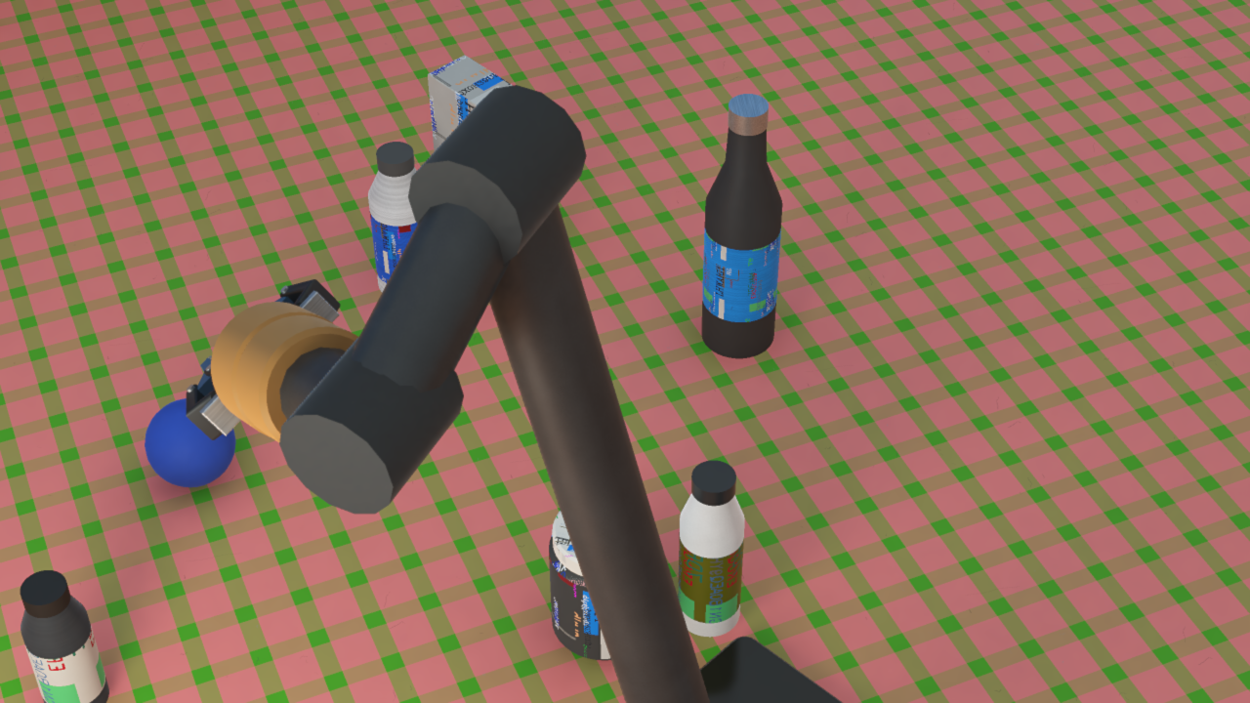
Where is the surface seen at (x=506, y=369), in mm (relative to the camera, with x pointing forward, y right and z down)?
(1617, -96, 15)

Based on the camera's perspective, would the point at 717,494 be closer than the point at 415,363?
No

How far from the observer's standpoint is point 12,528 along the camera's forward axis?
1.492m

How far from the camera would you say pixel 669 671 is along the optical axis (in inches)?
43.44

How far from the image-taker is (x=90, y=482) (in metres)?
1.526

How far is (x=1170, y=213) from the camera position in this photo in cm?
176.0

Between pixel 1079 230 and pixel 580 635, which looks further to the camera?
pixel 1079 230

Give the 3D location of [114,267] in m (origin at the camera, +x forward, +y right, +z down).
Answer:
(1.712, -0.437, -0.072)

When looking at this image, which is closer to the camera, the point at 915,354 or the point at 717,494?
the point at 717,494

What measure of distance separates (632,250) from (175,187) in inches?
16.51

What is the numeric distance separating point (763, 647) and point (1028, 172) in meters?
0.611

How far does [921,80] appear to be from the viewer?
6.262 feet

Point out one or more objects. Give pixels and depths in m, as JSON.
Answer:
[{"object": "bottle", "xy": [61, 641], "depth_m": 1.308}]

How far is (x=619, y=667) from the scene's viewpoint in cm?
110.9

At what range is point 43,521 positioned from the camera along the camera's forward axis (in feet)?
4.911

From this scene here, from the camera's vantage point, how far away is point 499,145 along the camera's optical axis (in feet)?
2.977

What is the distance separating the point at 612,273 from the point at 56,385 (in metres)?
0.467

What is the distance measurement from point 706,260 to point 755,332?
76 mm
